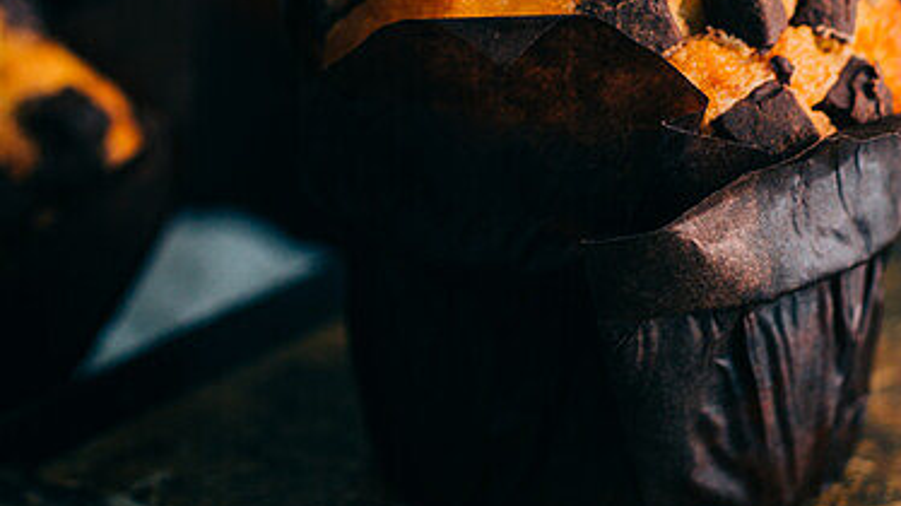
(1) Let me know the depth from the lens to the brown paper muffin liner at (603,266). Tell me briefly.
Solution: Approximately 43.2 cm.
